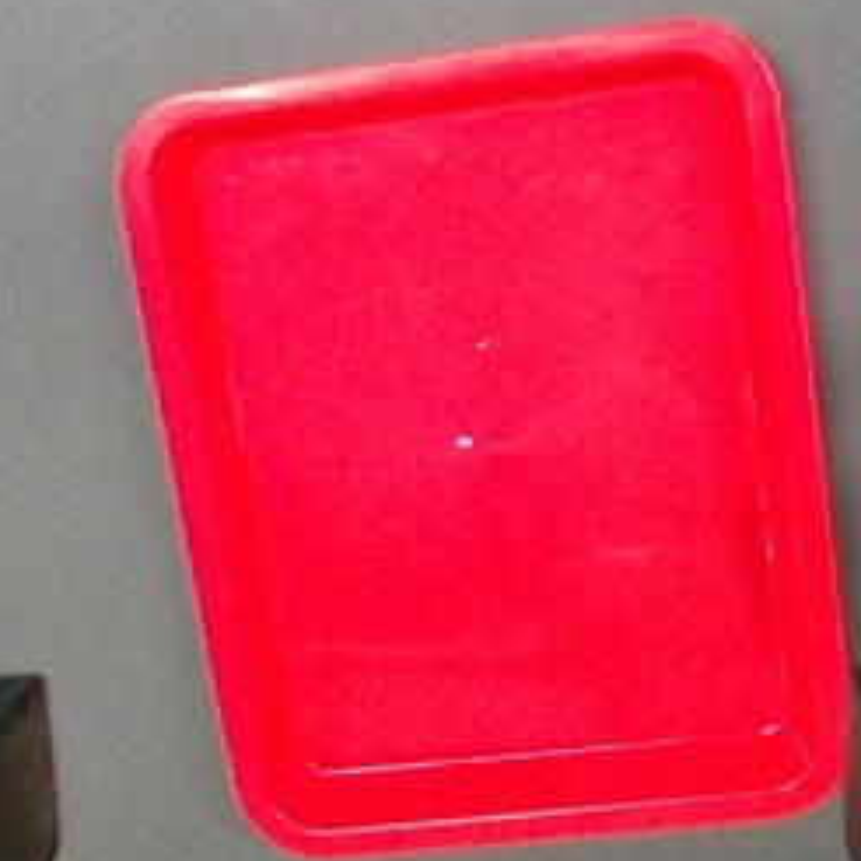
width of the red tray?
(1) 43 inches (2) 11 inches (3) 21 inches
2
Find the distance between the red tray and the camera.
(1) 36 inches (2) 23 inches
2
